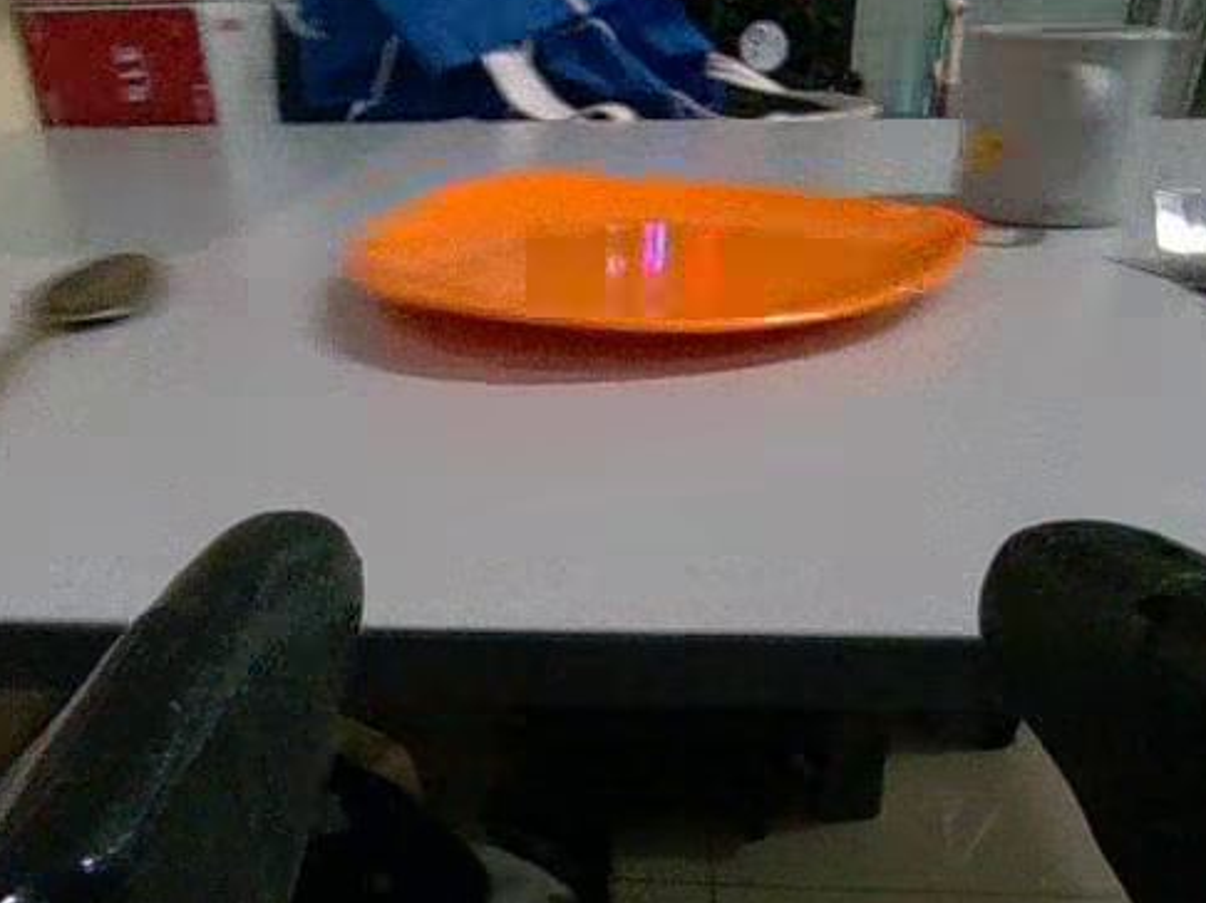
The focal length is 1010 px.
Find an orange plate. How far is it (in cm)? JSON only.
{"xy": [537, 249], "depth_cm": 39.6}
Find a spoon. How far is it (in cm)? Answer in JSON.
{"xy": [100, 291], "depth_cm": 34.1}
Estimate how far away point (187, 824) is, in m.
0.061
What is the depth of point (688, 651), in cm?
17.7
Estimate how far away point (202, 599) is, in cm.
7.5
